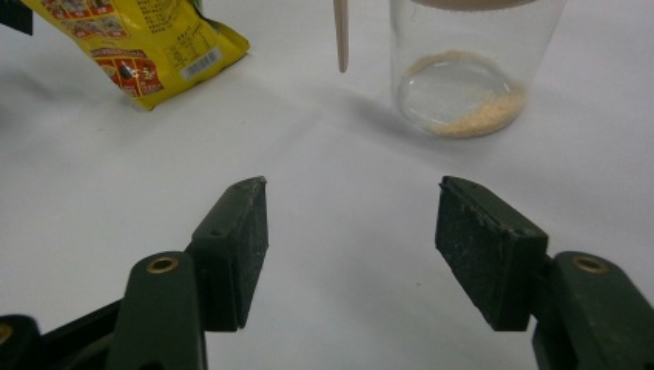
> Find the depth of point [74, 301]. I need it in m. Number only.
0.17
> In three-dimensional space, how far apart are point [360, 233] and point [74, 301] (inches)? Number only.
6
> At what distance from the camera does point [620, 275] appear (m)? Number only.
0.06
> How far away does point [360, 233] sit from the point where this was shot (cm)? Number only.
17
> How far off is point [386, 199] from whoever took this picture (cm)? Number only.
18
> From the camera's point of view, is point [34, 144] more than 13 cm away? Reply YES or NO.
YES
